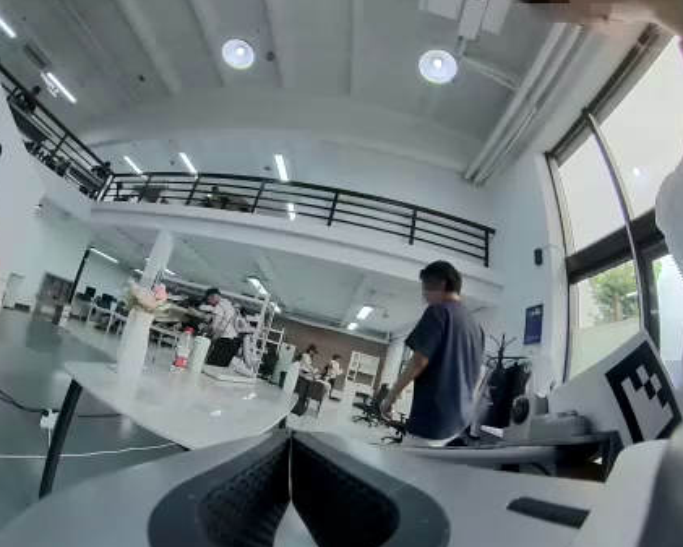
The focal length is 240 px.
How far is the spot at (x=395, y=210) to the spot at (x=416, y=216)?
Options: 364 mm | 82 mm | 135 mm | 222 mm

364 mm

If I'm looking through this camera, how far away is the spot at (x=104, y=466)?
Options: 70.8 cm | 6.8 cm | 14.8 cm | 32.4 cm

70.8 cm

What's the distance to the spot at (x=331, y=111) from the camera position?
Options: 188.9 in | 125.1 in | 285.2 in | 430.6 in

188.9 in

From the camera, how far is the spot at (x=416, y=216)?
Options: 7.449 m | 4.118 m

4.118 m

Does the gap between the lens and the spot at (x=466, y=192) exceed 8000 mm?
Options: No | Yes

No

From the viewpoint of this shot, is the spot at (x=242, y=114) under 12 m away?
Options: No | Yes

Yes

